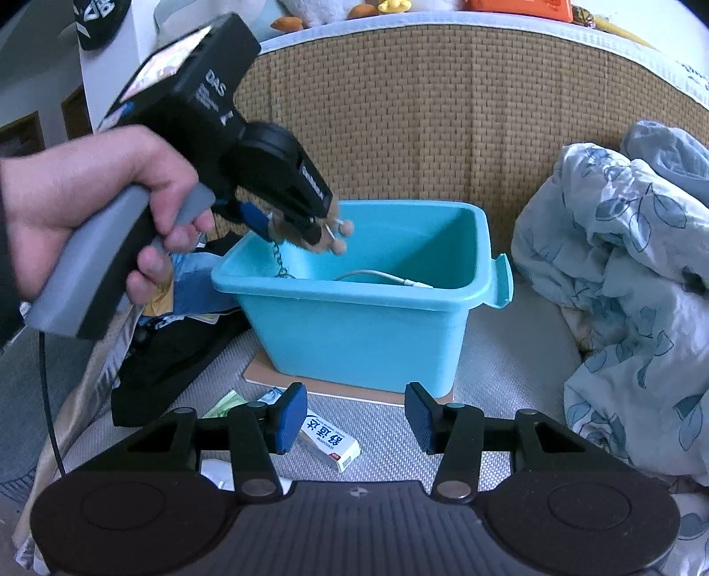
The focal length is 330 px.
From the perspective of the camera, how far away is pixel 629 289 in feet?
0.776

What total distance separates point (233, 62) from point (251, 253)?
24.2 centimetres

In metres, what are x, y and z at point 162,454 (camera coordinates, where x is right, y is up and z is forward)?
(-0.043, -0.031, 0.060)

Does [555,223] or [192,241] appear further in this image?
[555,223]

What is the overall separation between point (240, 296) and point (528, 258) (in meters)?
0.367

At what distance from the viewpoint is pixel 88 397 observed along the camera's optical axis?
13.06 inches

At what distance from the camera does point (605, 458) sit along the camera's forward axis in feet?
0.177

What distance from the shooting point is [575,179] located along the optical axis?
0.949ft

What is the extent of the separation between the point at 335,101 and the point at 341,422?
468 millimetres

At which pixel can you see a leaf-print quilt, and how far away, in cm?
[621,274], 24.9 cm

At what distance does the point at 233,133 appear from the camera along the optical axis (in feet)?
0.436

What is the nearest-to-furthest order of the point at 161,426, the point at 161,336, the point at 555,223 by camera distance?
the point at 161,426, the point at 555,223, the point at 161,336

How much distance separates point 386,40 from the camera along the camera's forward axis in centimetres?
37.2

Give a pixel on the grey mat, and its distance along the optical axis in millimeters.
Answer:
(496, 380), 337 millimeters

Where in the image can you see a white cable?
(407, 282)

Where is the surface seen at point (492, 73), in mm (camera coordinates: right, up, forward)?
(207, 365, 369)

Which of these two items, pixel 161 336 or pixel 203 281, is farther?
pixel 203 281

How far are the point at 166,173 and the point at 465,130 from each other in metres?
0.461

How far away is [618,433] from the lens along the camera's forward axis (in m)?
0.223

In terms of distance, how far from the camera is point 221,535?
4.1cm
